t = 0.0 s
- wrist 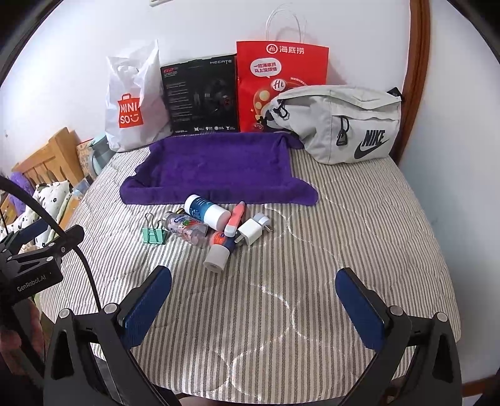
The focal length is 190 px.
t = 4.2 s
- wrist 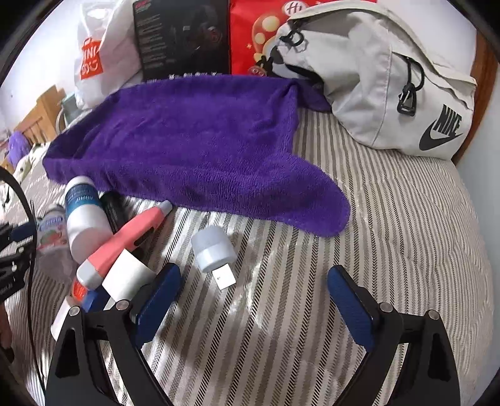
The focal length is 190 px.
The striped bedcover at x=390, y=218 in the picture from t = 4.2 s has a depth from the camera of 14 centimeters.
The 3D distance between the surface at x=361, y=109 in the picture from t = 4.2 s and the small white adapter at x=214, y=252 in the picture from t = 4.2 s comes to 20 centimeters.
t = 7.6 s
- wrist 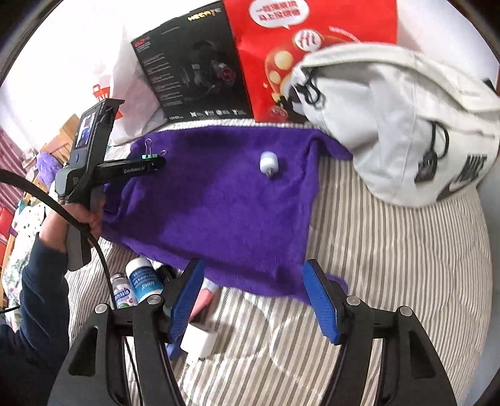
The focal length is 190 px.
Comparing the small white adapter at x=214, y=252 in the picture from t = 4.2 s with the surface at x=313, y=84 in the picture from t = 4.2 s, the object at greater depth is the surface at x=313, y=84 in the picture from t = 4.2 s.
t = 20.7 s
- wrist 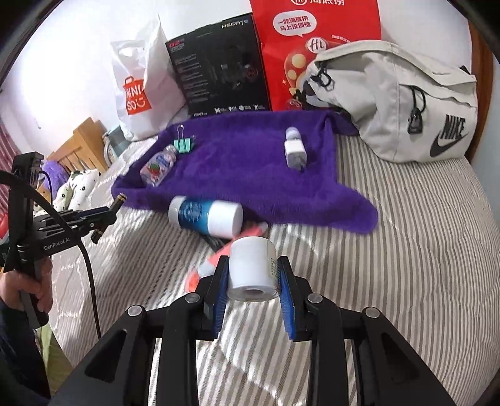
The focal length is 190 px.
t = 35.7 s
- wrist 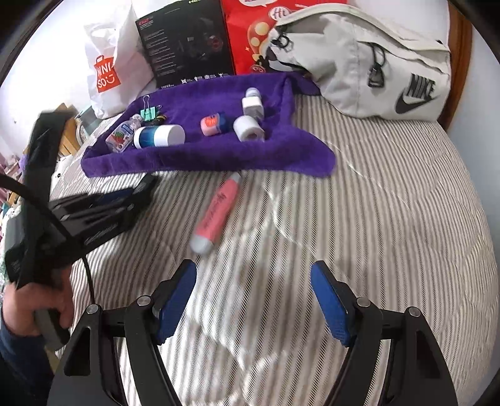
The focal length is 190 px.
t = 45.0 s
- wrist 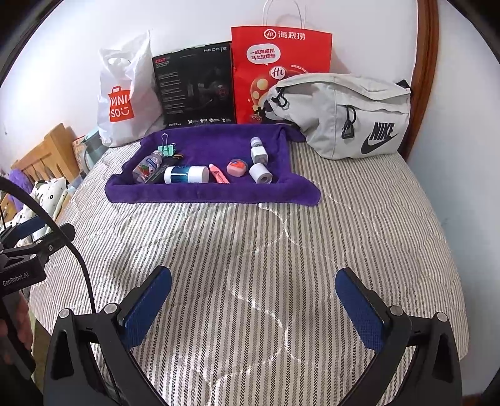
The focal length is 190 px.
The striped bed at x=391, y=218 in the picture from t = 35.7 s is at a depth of 15 centimeters.
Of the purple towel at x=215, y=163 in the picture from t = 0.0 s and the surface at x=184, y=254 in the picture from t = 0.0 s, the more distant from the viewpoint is the purple towel at x=215, y=163 in the picture from t = 0.0 s.
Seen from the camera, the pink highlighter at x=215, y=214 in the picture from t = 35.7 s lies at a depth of 17 centimeters.
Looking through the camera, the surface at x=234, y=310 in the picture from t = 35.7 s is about 13 centimeters away.
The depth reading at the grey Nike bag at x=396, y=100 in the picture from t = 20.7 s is 16 centimeters.
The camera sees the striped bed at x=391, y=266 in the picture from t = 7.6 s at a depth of 17 centimeters.
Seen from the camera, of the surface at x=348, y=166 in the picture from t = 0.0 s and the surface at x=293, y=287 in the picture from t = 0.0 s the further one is the surface at x=348, y=166 in the picture from t = 0.0 s.
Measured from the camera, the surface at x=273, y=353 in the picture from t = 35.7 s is 11 centimeters away.
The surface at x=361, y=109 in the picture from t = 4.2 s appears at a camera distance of 16 centimeters.
